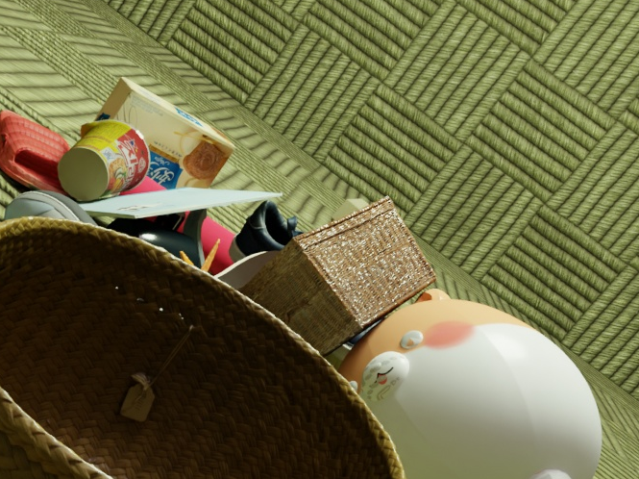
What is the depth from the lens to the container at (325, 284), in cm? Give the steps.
Edge pixels: (242, 293), (390, 198)
Actual span across the view ≈ 19.2 cm
Span in pixels = √((390 - 242)² + (293 - 198)²) = 176 px
Focal length ≈ 880 px
Distance from the camera = focal length · actual span / span in pixels = 880 · 19.2 / 176 = 96.0 cm
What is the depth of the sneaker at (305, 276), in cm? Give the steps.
Edge pixels: (224, 281), (390, 200)
Actual span across the view ≈ 23.5 cm
Span in pixels = √((390 - 224)² + (281 - 200)²) = 185 px
Distance from the camera = focal length · actual span / span in pixels = 880 · 23.5 / 185 = 111.8 cm
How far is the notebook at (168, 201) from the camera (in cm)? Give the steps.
Edge pixels: (90, 214), (274, 192)
Actual span across the view ≈ 23.3 cm
Span in pixels = √((274 - 90)² + (214 - 192)²) = 185 px
Distance from the camera = focal length · actual span / span in pixels = 880 · 23.3 / 185 = 110.8 cm
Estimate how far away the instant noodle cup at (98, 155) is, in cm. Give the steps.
Edge pixels: (58, 162), (149, 162)
Actual span across the view ≈ 11.6 cm
Span in pixels = 149 - 58 = 91 px
Distance from the camera = focal length · actual span / span in pixels = 880 · 11.6 / 91 = 112.2 cm
